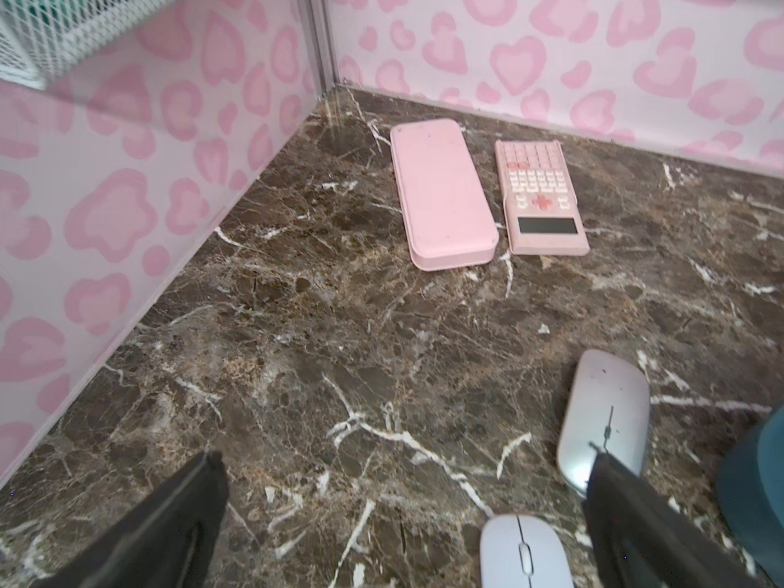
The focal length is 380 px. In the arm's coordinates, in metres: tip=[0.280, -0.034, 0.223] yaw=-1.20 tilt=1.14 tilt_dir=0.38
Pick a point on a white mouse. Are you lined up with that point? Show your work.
White mouse: at (525, 558)
Spot straight below the gripper: (404, 538)
Error right in the picture ≈ 0.077 m
Error up in the picture ≈ -0.012 m
Picture right, in the arm's axes = (cos(yaw), sin(yaw)) = (cos(-1.20), sin(-1.20)) = (0.362, -0.932)
Picture up, in the arm's axes = (-sin(yaw), cos(yaw)) = (0.932, 0.362)
Move = error right · picture right + error up · picture up = 0.077 · (0.362, -0.932) + (-0.012) · (0.932, 0.362) = (0.017, -0.076) m
New position = tip + move = (0.280, -0.034) + (0.017, -0.076) = (0.297, -0.110) m
Distance to move = √(0.017² + (-0.076)²) = 0.078 m
Lined up (within 0.02 m)? 0.078 ≥ 0.02, so no
